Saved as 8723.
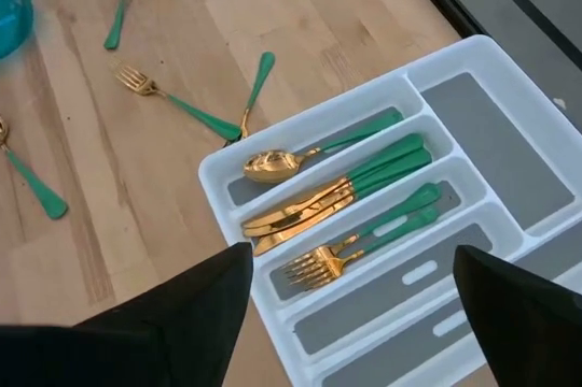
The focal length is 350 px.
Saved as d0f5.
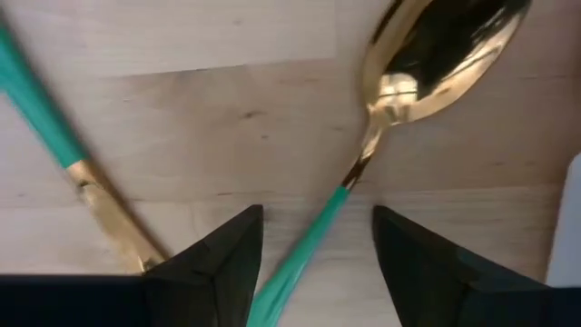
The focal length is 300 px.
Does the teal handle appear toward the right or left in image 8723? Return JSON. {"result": "left"}
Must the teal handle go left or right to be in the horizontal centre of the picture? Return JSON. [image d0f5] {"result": "right"}
